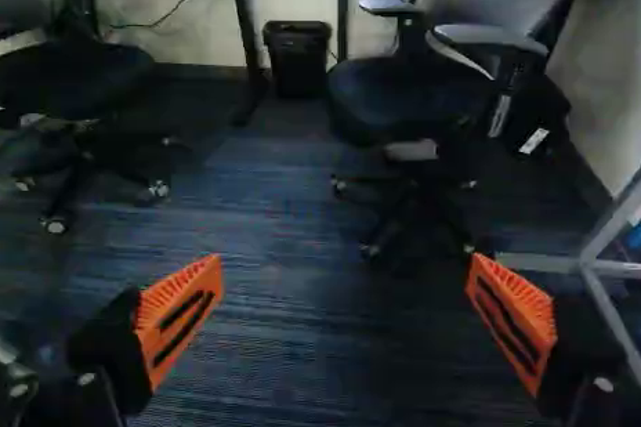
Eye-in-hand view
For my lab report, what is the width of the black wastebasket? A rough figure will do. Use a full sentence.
The black wastebasket measures 0.3 m across.
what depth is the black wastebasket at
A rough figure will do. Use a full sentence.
The black wastebasket has a depth from the camera of 1.9 m.
